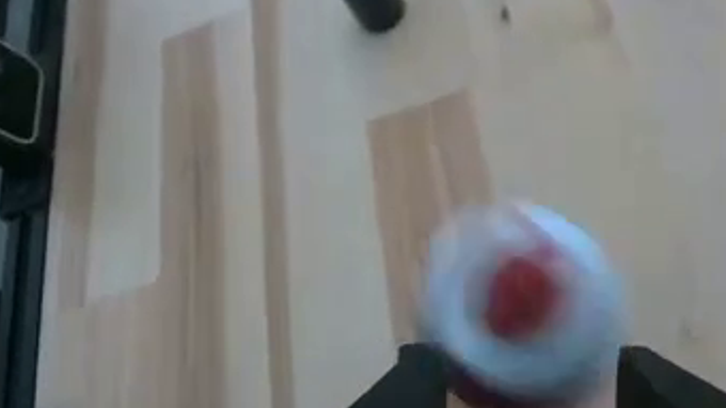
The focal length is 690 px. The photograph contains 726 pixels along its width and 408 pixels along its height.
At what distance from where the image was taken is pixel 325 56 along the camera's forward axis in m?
0.267

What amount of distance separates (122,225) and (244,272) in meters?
0.062

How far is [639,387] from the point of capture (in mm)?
87

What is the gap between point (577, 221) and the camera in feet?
0.645

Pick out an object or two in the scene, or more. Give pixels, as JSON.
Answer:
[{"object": "cap", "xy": [517, 302]}]

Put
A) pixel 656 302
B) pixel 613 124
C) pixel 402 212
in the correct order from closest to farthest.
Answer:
pixel 656 302 → pixel 613 124 → pixel 402 212

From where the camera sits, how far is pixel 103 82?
31.6 cm

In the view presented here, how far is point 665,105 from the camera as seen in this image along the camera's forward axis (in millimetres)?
200

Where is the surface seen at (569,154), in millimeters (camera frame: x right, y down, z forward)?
(63, -15, 207)

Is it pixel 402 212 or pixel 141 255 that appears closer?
pixel 402 212

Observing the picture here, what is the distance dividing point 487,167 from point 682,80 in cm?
6.5

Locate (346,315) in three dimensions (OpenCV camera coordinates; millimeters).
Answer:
(-4, 35, 220)

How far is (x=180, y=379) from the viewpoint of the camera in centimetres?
23.9

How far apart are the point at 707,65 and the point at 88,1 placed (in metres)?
0.274

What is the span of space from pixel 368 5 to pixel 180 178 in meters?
0.096

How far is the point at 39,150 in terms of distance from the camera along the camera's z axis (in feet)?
0.997

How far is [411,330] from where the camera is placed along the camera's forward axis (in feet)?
0.684

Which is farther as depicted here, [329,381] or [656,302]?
[329,381]
